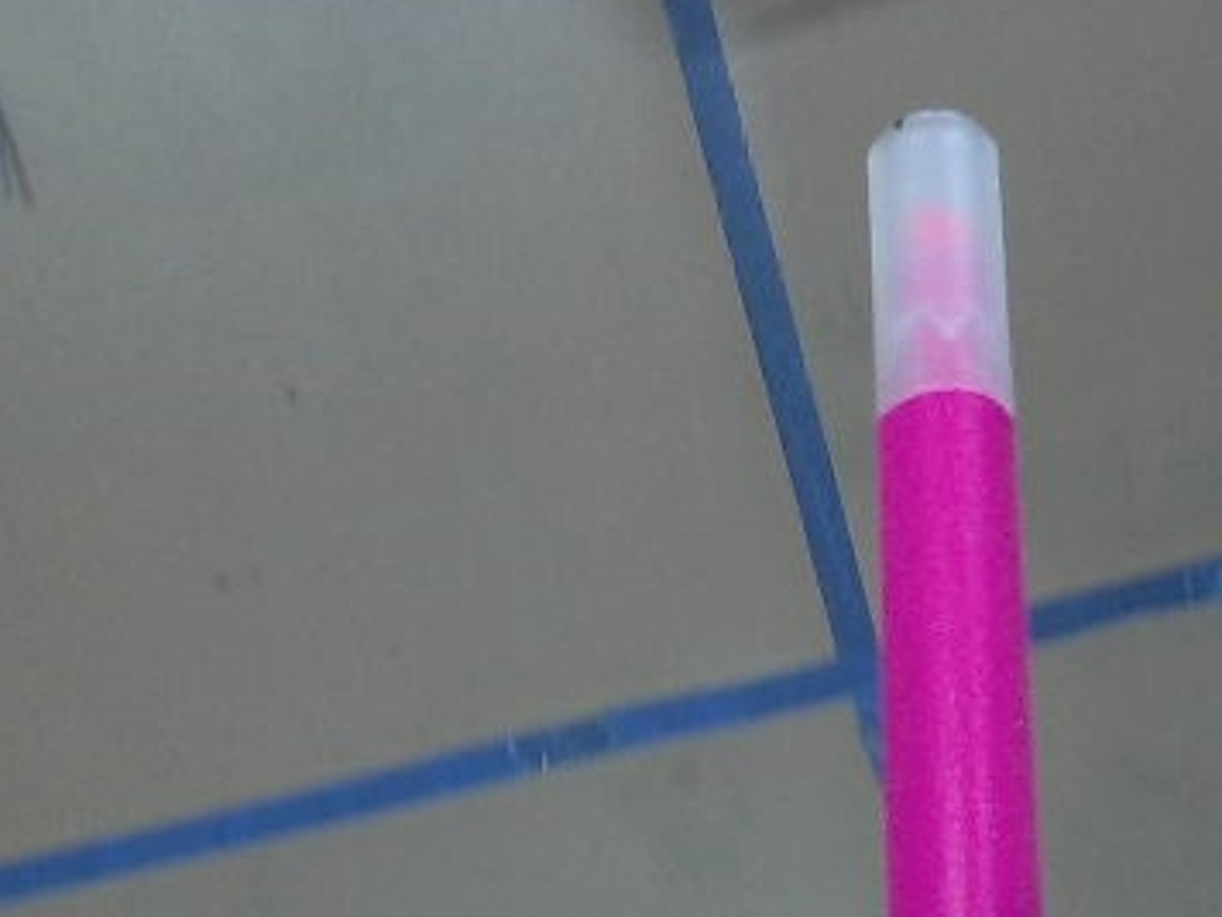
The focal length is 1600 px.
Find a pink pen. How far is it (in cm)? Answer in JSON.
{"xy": [955, 606], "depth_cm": 16.4}
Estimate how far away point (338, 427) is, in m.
0.363
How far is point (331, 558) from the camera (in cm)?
36.8
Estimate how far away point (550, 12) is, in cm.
34.6
